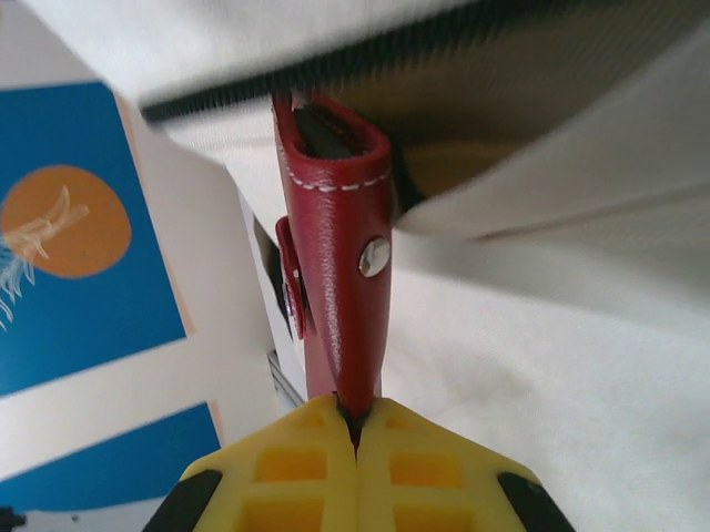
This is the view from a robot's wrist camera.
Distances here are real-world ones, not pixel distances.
Operator: Measure how far the point at (x=184, y=222) and the point at (x=604, y=444) are from each other. Round it.
Robot: 27 inches
Operator: Is the point at (x=464, y=354) nearer than 20 inches to the camera or not?
Robot: Yes
Operator: Is the point at (x=43, y=502) less than 50 inches away from where the picture was taken?
Robot: Yes
Operator: Estimate the distance from the camera to the point at (x=604, y=444). Round it.
Robot: 5 inches
Operator: quick q: the point at (x=18, y=276) under 20 inches from the cam?
Robot: No
Operator: What's the camera's distance to the point at (x=652, y=277)? Round it.
Robot: 4 inches
